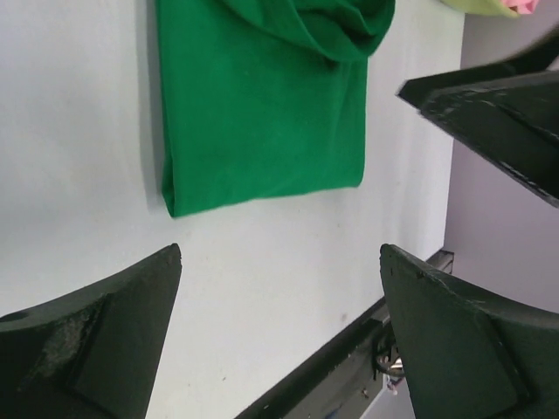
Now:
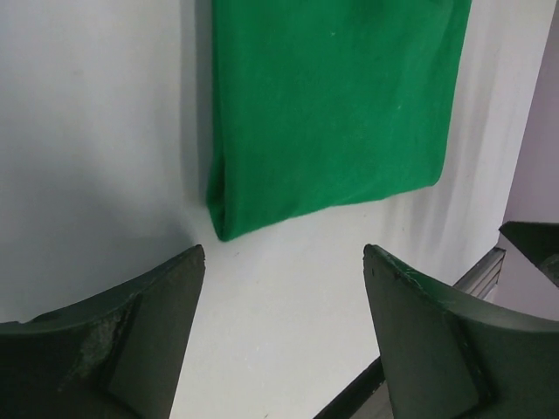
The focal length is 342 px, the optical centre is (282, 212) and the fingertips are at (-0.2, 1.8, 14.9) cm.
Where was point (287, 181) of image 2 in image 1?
[220, 176]
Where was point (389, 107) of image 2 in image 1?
[298, 123]
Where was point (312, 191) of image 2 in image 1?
[242, 185]
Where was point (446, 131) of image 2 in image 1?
[362, 145]
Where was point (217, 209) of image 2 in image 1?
[169, 196]
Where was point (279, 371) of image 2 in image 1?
[233, 337]
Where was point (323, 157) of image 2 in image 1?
[248, 159]
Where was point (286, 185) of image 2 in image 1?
[220, 179]
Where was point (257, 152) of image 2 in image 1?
[195, 154]
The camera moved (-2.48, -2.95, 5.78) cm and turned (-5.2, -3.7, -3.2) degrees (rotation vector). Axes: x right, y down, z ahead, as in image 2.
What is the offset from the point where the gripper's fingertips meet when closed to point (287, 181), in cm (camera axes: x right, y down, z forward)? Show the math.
Match in image 1: (220, 176)
Lens distortion: small
Without the rotation = (220, 176) rotated by (5.2, 3.7, 3.2) degrees = (245, 142)
Parallax in x = 245 - 287 = -42 px
Pixels from centre = 245 - 282 = -37 px
Depth = (focal length * move right - pixels from centre * move ahead) / parallax = (342 * (-2.48) - (-37) * 5.78) / (-42) = (-848.16 - (-213.86)) / (-42) = -634.3 / (-42) = 15.1 cm
Right of the camera = (x - centre x) * depth / focal length = (287 - 282) * 15.1 / 342 = 0.2 cm
Down from the camera = (y - centre y) * depth / focal length = (181 - 212) * 15.1 / 342 = -1.4 cm
From the fingertips = (right, down, depth) - fingertips = (0.2, -1.4, 15.1) - (-0.2, 1.8, 14.9) = (0.4, -3.2, 0.2) cm
Between the fingers? no
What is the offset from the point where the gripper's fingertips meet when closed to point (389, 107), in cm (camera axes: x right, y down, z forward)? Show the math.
Match in image 1: (298, 123)
Lens distortion: small
Without the rotation = (298, 123) rotated by (5.2, 3.7, 3.2) degrees = (327, 90)
Parallax in x = 327 - 389 = -62 px
Pixels from centre = 327 - 282 = 45 px
Depth = (focal length * move right - pixels from centre * move ahead) / parallax = (342 * (-2.48) - 45 * 5.78) / (-62) = (-848.16 - 260.1) / (-62) = -1108.26 / (-62) = 17.9 cm
Right of the camera = (x - centre x) * depth / focal length = (389 - 282) * 17.9 / 342 = 5.6 cm
Down from the camera = (y - centre y) * depth / focal length = (107 - 212) * 17.9 / 342 = -5.5 cm
From the fingertips = (right, down, depth) - fingertips = (5.6, -5.5, 17.9) - (-0.2, 1.8, 14.9) = (5.8, -7.3, 3.0) cm
Between the fingers? no
